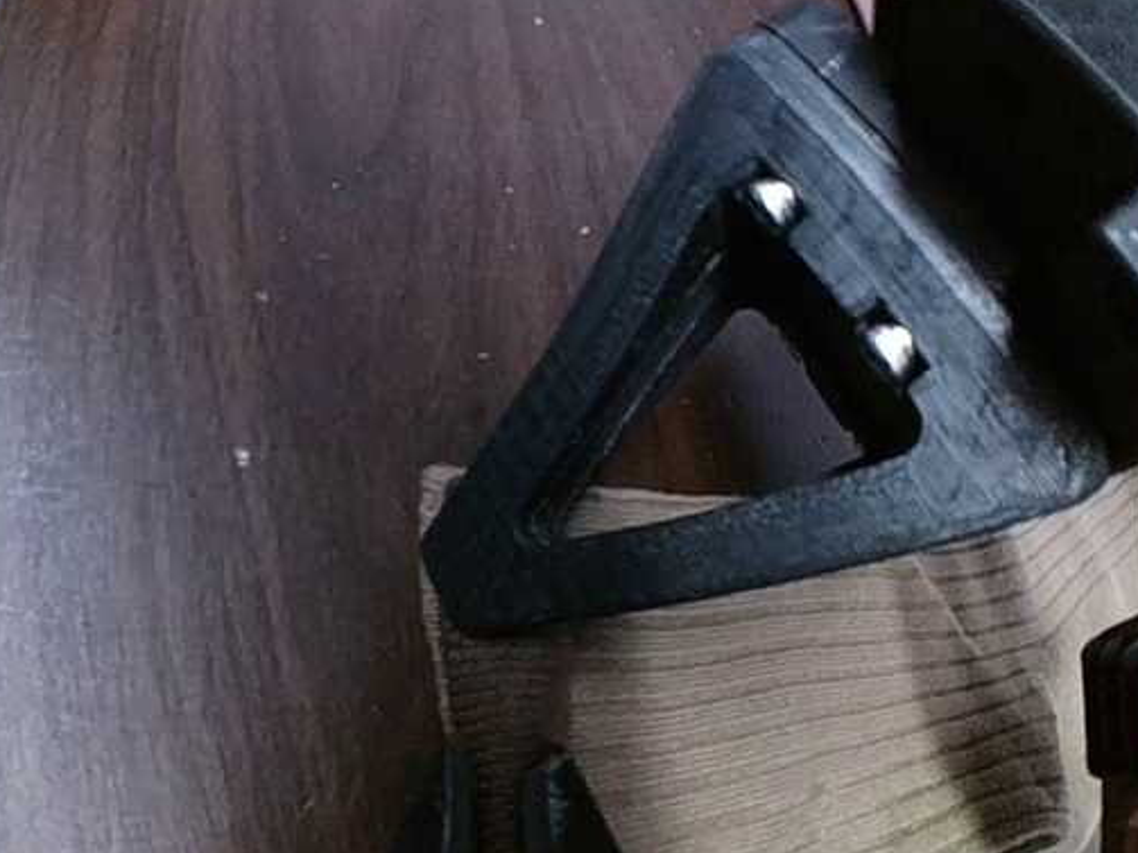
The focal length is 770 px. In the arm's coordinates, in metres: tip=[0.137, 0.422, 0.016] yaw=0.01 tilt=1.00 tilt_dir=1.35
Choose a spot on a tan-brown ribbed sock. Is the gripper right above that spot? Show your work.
Tan-brown ribbed sock: at (835, 743)
Spot straight below the gripper: (485, 777)
Offset right in the picture ~ 0.066 m
Offset up in the picture ~ 0.001 m
Picture right, in the arm's axes = (cos(yaw), sin(yaw)) = (cos(0.01), sin(0.01)) = (1.000, 0.010)
Picture up, in the arm's axes = (-sin(yaw), cos(yaw)) = (-0.010, 1.000)
Move = offset right * picture right + offset up * picture up = 0.066 * (1.000, 0.010) + 0.001 * (-0.010, 1.000) = (0.066, 0.002) m
Target = tip + move = (0.137, 0.422) + (0.066, 0.002) = (0.203, 0.424) m
Length of the move = sqrt(0.066**2 + 0.002**2) = 0.066 m
Lined up (within 0.02 m)? 0.066 >= 0.02, so no
